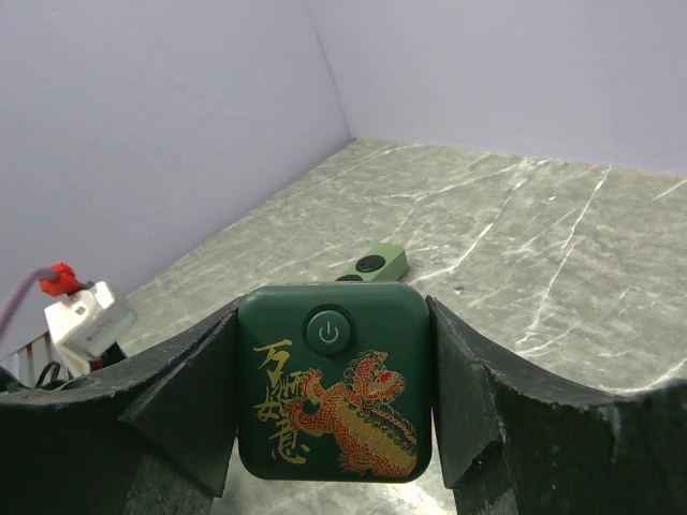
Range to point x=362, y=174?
796 mm

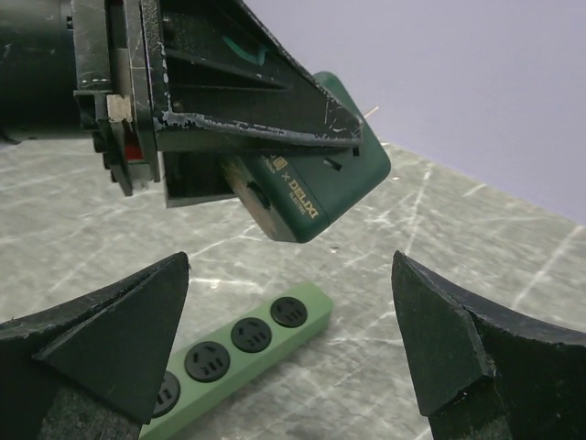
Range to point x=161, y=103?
103 mm

